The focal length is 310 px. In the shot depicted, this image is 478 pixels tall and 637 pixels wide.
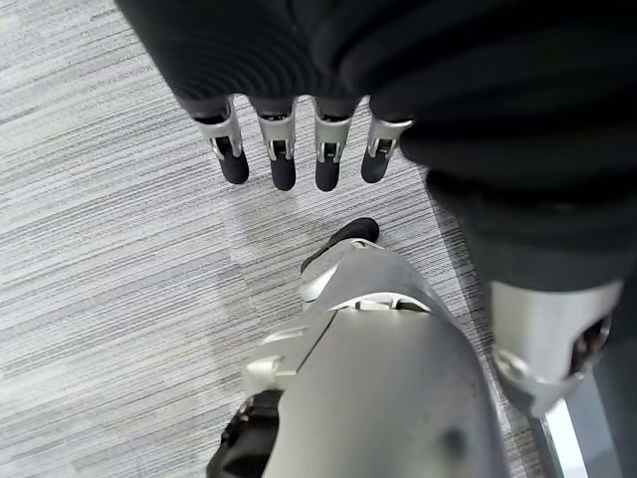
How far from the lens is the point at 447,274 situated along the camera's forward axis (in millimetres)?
666

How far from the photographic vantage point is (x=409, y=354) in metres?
0.113

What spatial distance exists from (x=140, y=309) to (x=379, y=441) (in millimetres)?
667

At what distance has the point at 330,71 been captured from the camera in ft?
0.216

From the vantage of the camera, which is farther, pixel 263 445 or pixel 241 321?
pixel 241 321

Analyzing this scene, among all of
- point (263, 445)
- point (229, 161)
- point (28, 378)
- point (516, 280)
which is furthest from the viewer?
point (28, 378)

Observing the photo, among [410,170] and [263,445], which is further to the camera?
[410,170]

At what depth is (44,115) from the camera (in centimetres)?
63.3

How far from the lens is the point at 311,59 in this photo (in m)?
0.065

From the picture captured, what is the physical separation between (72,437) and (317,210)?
0.659m

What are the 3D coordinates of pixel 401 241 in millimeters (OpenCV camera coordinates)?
(166, -34, 662)

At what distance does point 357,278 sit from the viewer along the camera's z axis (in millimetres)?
175

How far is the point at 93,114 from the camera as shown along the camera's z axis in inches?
25.09

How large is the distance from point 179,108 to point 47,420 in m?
0.675

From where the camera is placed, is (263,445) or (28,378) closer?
(263,445)

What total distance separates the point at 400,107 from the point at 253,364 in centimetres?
11.1

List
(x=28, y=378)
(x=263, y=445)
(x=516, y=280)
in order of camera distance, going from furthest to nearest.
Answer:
(x=28, y=378) → (x=263, y=445) → (x=516, y=280)

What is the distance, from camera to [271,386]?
111mm

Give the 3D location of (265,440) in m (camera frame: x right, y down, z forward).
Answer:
(-0.017, 0.053, 0.091)

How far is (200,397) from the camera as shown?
63.1 cm

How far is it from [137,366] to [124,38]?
669 millimetres

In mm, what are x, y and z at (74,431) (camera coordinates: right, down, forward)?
(-488, 342, 617)

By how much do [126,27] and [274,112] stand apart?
0.758 metres
